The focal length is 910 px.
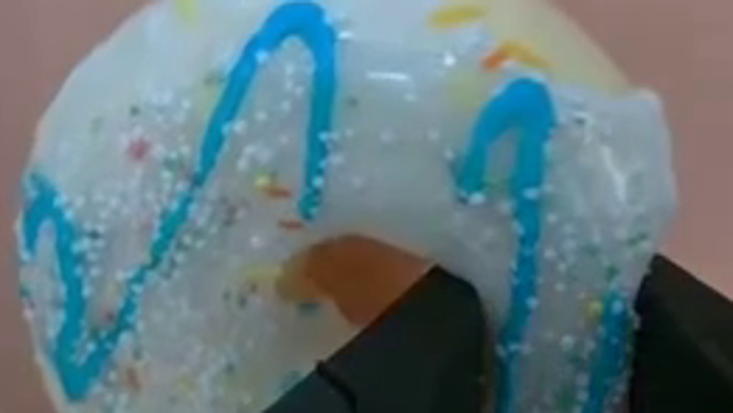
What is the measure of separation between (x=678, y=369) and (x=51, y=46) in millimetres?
107

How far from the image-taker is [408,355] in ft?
0.260

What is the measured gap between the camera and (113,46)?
4.25 inches

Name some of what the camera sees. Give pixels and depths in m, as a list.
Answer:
- large white donut (329, 220): 0.099 m

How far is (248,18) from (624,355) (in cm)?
5.4

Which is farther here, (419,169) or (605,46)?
(605,46)

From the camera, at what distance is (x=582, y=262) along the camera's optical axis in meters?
0.092

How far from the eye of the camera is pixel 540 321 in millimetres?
95

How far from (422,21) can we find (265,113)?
0.019m

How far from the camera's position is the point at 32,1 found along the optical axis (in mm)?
144

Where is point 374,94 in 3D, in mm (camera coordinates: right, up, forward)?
(1, 12, 94)

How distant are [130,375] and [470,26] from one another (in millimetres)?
58

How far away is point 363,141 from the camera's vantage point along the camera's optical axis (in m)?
0.096

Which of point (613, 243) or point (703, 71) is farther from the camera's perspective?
point (703, 71)

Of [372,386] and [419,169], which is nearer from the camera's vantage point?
[372,386]

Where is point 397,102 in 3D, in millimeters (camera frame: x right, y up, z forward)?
(3, 11, 94)

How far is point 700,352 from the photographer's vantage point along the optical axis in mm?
77

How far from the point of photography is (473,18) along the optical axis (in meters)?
0.094
